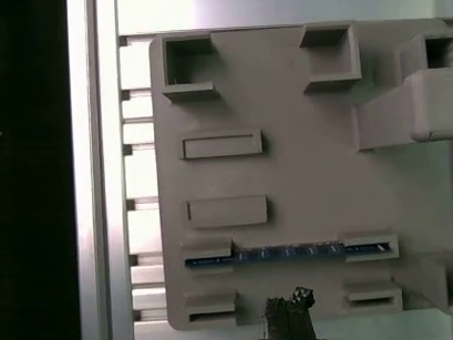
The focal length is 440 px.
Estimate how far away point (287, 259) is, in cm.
30.9
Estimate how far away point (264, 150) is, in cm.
31.1
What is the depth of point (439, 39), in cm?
28.1
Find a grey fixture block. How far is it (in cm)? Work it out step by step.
Location: (209, 144)
Opposite edges: (180, 146), (260, 140)
Size in pixels = √((260 - 180)² + (146 - 140)²) = 80 px
Real size ≈ 5.5 cm
Distance from the camera = focal length × real size / size in pixels = 440 × 5.5 / 80 = 30.2 cm
